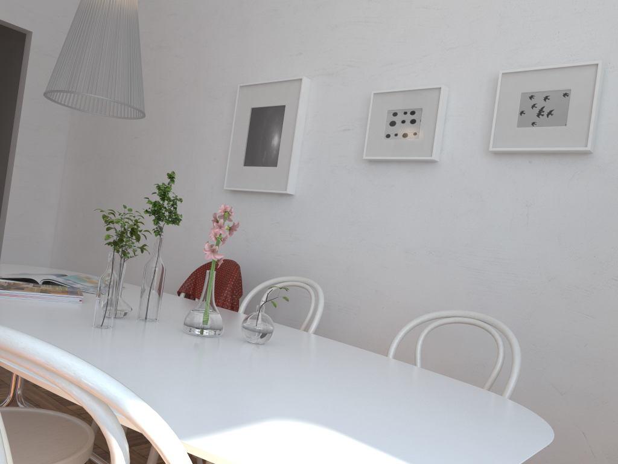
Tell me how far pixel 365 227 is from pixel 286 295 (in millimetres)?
497

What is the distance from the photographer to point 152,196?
311 cm

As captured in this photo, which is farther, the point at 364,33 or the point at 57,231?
the point at 57,231

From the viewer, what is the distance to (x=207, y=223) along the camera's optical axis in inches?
109

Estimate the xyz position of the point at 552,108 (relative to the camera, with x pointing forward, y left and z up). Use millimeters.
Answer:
(1690, -769, 419)

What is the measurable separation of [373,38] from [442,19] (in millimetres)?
307

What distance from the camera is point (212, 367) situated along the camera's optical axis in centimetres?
107

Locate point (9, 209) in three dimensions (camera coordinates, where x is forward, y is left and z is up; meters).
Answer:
(3.60, 2.02, 0.21)

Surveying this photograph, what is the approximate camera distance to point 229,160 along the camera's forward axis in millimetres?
2642

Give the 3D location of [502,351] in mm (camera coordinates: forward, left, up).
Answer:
(1366, -494, -280)

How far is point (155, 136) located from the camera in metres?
3.15

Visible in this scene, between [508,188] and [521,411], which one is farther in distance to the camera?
[508,188]

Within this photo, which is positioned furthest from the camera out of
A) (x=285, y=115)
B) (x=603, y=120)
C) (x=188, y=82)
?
(x=188, y=82)

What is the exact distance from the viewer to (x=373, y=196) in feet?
7.02

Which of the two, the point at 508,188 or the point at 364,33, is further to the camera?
the point at 364,33

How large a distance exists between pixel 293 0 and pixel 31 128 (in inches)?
85.7

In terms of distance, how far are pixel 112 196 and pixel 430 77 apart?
2212 mm

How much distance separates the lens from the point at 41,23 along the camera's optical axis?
3637mm

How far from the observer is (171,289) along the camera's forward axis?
2.92 meters

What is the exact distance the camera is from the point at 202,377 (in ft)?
3.25

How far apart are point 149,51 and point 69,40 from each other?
1838mm

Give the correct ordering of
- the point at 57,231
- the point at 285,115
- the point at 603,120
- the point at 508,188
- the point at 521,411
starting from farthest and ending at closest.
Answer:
1. the point at 57,231
2. the point at 285,115
3. the point at 508,188
4. the point at 603,120
5. the point at 521,411

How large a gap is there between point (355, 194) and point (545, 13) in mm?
920
